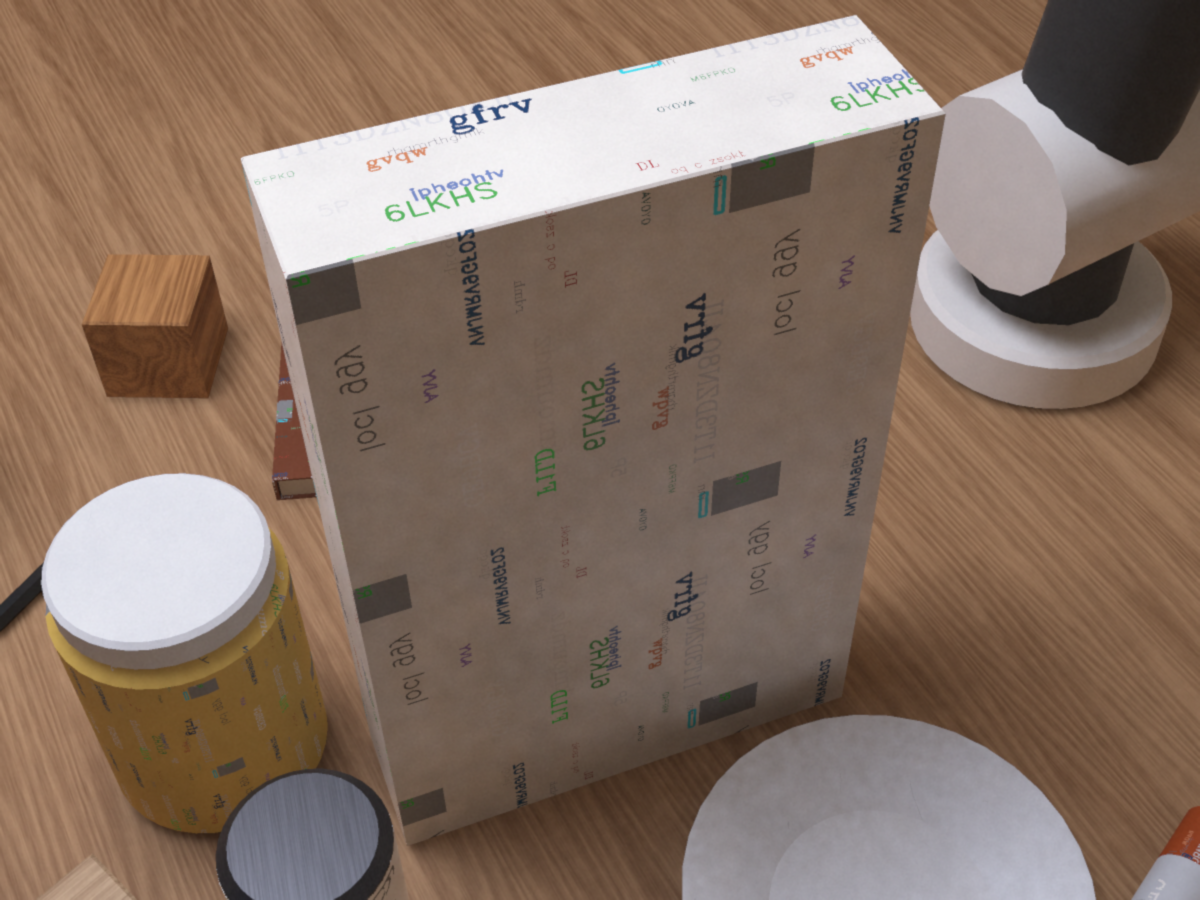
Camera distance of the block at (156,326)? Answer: The camera's distance to the block at (156,326) comes out to 74.2 cm.
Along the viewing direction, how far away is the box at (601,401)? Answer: The box at (601,401) sits 47.0 cm from the camera.
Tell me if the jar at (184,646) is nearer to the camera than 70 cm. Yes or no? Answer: yes
